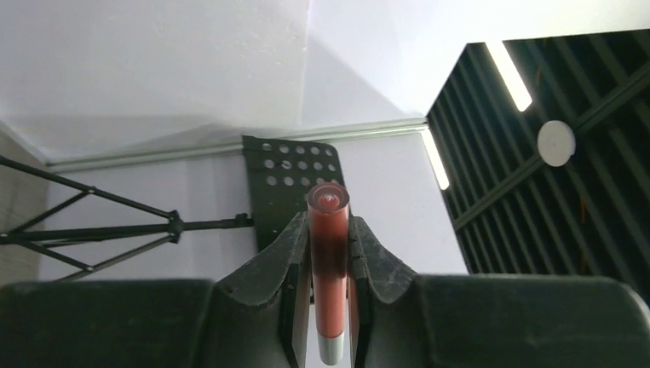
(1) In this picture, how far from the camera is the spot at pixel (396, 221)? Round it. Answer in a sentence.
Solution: Looking through the camera, the spot at pixel (396, 221) is about 94 cm away.
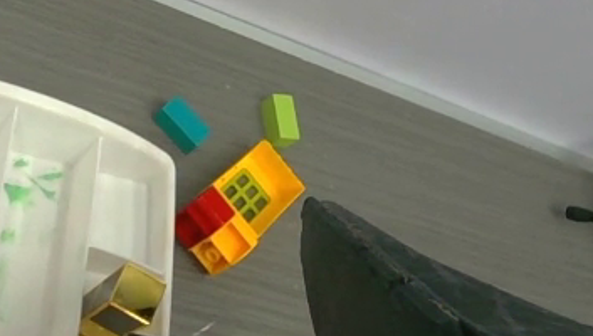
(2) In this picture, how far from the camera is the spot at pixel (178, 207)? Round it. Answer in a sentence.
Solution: Looking through the camera, the spot at pixel (178, 207) is about 69 cm away.
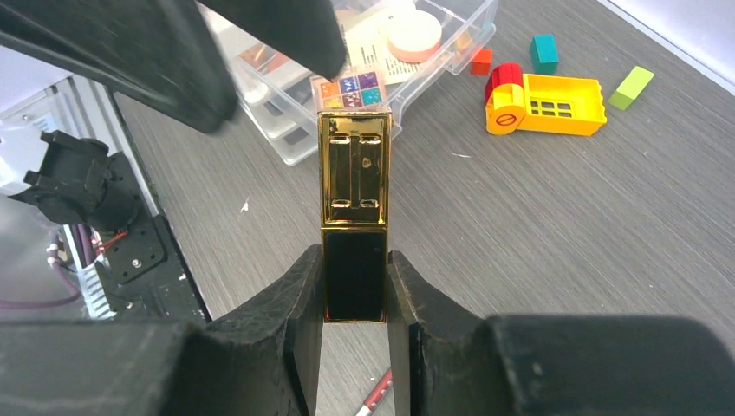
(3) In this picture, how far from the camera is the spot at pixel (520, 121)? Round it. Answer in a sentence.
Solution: Looking through the camera, the spot at pixel (520, 121) is about 47 cm away.
